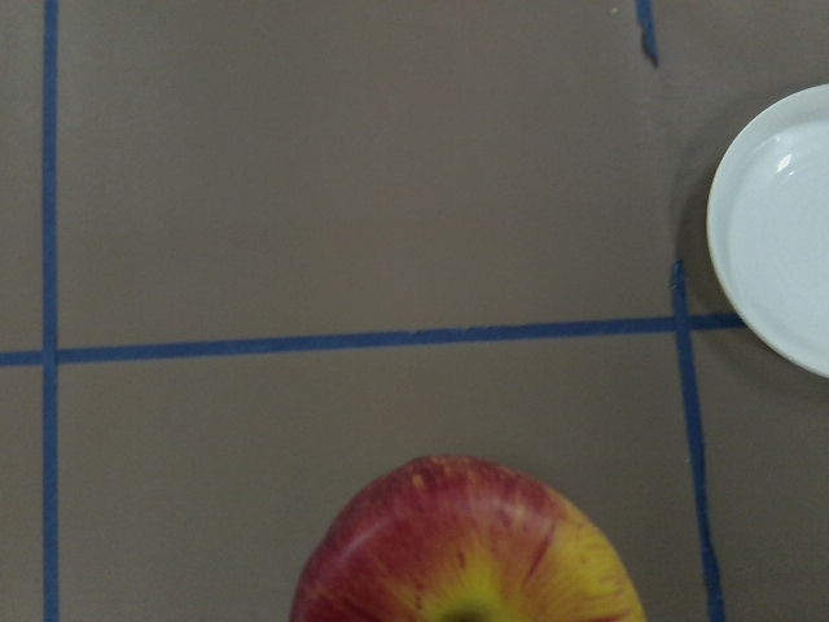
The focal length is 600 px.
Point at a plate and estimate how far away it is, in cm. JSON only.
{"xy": [770, 187], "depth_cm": 37.9}
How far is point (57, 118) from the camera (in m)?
0.412
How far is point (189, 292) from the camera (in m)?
0.396
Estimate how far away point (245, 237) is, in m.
0.398
